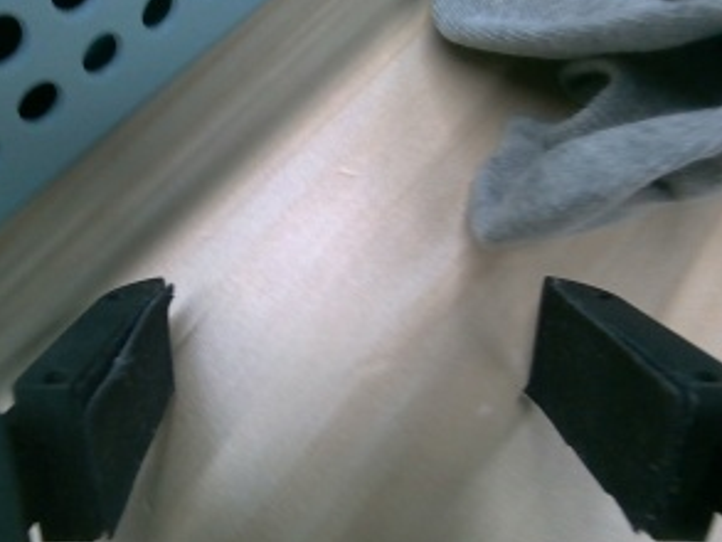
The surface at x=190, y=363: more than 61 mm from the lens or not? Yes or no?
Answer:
yes
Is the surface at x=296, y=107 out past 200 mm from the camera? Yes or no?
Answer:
no
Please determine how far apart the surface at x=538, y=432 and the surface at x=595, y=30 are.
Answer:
Straight line: 81 mm.
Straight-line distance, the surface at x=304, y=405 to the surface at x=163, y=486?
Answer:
Approximately 30 mm.
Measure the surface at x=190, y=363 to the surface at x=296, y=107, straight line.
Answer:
Straight line: 65 mm.
